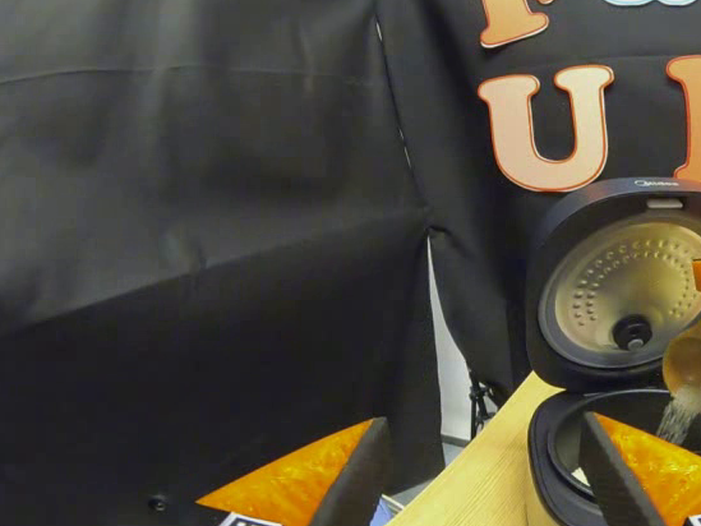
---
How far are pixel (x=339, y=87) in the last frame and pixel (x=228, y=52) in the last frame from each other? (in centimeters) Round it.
roughly 31 cm
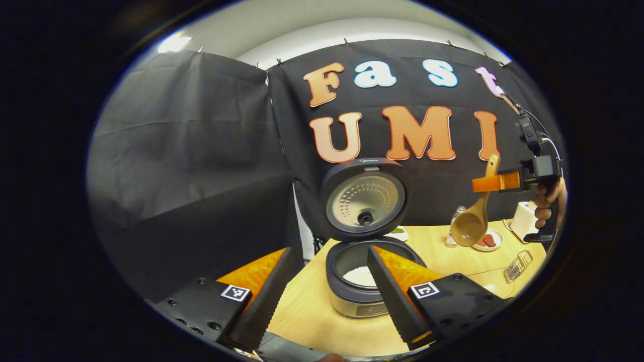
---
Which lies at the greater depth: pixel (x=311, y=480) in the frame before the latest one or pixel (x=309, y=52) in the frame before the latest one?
pixel (x=309, y=52) in the frame before the latest one
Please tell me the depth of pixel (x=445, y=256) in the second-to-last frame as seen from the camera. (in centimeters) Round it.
roughly 110 cm
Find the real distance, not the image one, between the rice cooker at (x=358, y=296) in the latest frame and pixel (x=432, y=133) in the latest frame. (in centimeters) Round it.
roughly 80 cm
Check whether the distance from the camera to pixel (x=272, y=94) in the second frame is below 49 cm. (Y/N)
N
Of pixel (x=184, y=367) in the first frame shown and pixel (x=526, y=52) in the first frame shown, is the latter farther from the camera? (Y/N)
Y
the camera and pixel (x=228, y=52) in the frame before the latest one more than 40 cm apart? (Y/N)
Y
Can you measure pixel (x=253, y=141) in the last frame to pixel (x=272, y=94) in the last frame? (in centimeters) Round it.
roughly 51 cm
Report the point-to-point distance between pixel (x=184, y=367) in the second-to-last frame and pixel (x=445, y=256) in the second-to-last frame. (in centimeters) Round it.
roughly 75 cm
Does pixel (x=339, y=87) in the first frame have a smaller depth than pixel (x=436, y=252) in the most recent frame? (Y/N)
N
